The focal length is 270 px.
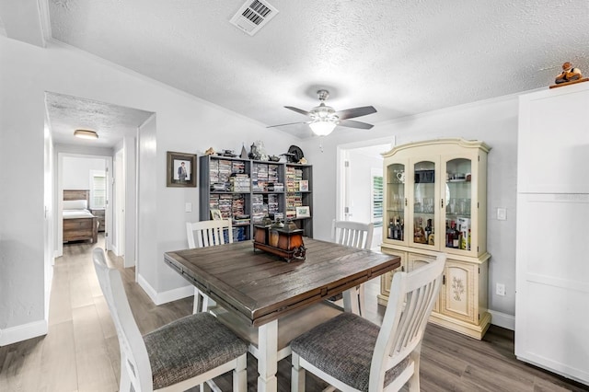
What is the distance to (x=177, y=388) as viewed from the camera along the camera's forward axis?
118cm

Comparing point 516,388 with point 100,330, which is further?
point 100,330

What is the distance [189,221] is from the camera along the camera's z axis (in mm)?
3434

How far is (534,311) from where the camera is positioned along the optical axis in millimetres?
2033

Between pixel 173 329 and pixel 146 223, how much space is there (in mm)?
2420

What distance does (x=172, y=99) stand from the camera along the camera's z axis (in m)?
3.28

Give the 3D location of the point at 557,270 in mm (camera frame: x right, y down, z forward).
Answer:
(1905, 544, 1938)

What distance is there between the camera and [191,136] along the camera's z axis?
11.3ft

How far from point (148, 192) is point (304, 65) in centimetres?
248

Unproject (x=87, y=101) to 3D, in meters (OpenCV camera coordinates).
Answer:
(-2.17, -0.99, 2.81)

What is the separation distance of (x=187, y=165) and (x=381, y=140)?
101 inches

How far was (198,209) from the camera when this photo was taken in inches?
139

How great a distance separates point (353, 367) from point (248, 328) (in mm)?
642

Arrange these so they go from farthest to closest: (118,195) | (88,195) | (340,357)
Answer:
(88,195), (118,195), (340,357)

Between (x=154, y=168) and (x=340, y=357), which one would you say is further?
(x=154, y=168)

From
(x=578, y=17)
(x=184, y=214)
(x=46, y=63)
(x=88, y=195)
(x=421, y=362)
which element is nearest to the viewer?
(x=578, y=17)

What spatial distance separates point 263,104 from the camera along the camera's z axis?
3434 mm

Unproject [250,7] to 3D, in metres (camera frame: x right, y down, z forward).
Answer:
(-0.30, -1.31, 1.86)

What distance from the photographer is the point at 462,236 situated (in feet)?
8.75

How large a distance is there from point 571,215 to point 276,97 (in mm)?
2843

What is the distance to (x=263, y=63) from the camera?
2504 mm

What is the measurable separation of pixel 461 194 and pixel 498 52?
132cm

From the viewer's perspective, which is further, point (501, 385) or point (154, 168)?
point (154, 168)
